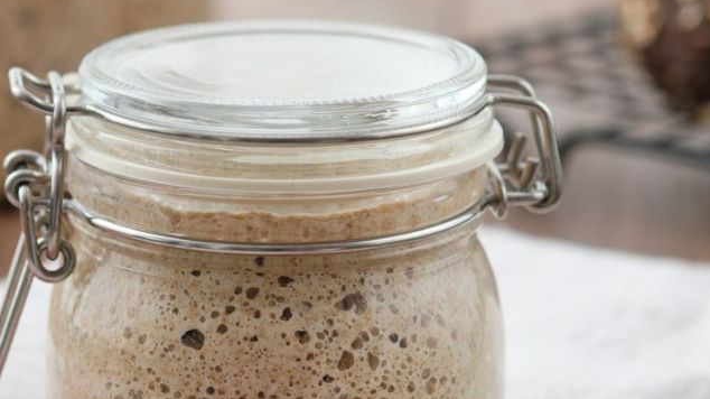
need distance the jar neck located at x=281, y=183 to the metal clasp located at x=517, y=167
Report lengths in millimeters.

About 96 mm.

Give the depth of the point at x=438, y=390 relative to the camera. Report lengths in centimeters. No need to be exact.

The depth is 48 cm.

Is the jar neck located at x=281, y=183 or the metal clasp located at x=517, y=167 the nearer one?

The jar neck is in front.

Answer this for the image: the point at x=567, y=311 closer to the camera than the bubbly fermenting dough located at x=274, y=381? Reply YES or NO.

NO.

